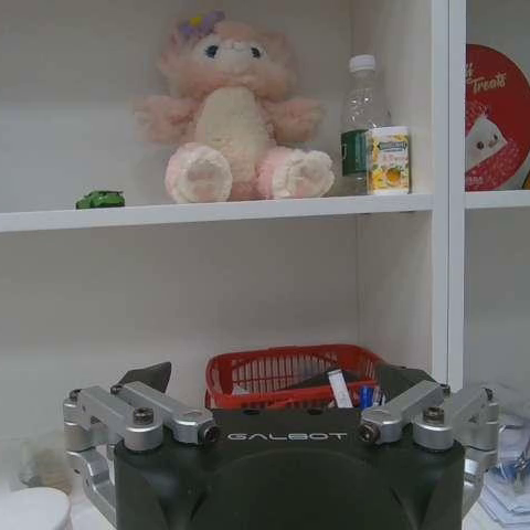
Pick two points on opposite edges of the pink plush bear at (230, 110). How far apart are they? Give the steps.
True span ≈ 21.5 cm
Edge pixels: (143, 126), (302, 98)
Span in the image = √((302 − 143)² + (126 − 98)²) = 161 px
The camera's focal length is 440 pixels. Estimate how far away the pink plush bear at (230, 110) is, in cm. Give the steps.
Depth = focal length × true span / span in the image = 440 × 21.5 / 161 = 58.8 cm
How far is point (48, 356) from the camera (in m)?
0.683
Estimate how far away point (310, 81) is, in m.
0.675
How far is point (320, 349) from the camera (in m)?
0.720
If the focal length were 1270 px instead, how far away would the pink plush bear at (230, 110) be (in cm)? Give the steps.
Depth = focal length × true span / span in the image = 1270 × 21.5 / 161 = 169.6 cm
